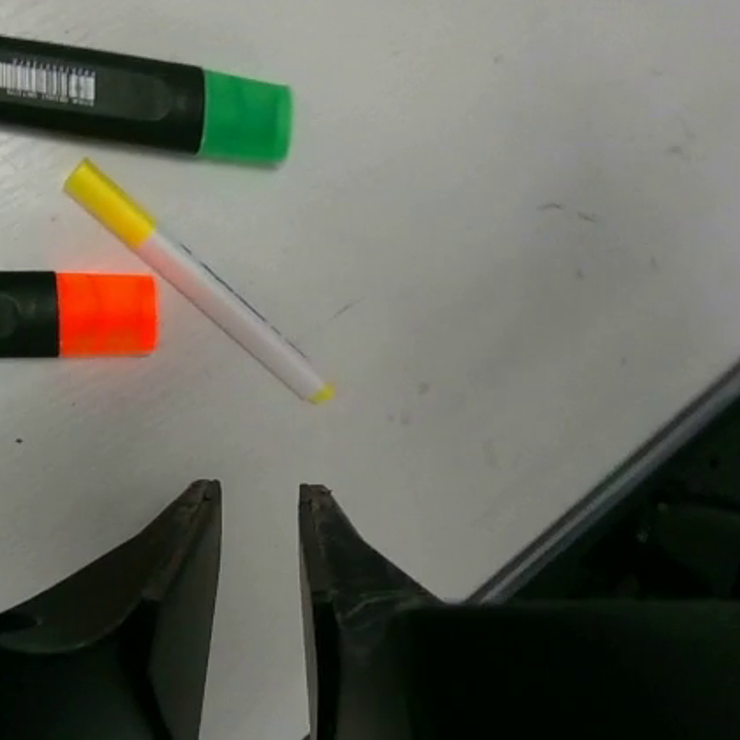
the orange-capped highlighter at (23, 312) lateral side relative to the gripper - Left
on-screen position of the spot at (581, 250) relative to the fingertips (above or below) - Above
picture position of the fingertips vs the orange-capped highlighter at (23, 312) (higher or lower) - Lower
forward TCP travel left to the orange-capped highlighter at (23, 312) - 7.8 centimetres
